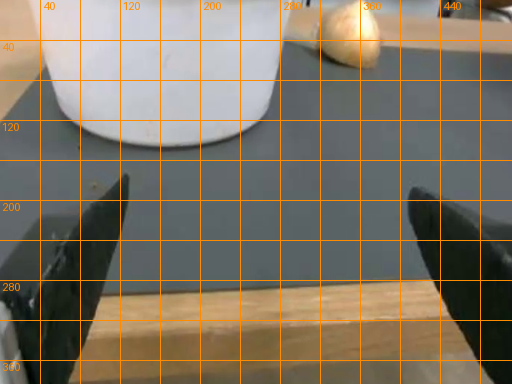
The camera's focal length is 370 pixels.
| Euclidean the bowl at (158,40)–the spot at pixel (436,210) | 19.1 centimetres |
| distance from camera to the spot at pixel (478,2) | 193.1 centimetres |
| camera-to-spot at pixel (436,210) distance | 11.8 centimetres |
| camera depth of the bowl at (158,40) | 24.1 centimetres |
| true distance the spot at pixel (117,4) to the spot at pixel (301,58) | 30.7 centimetres |
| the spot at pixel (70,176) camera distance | 24.0 centimetres |
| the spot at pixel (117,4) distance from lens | 22.7 centimetres |
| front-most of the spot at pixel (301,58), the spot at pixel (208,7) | the spot at pixel (208,7) |
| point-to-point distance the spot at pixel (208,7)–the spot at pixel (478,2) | 216.0 centimetres |
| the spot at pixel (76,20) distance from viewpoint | 23.6 centimetres |
